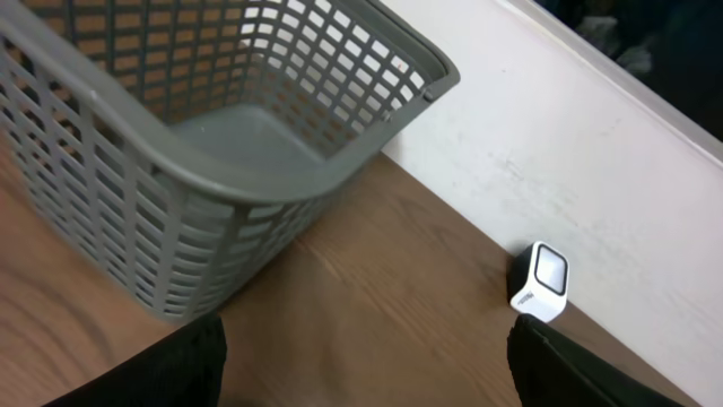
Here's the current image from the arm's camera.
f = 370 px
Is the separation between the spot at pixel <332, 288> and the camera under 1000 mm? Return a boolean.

true

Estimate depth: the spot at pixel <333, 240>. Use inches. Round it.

It's roughly 22 in from the lens.

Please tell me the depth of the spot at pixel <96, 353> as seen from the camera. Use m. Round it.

0.33 m or so.

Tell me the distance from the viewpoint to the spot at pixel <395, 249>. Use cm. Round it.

Roughly 62 cm.

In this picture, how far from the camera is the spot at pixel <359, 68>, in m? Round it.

It's about 0.53 m away.

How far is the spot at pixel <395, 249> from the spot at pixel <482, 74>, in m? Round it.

Close to 0.35 m.

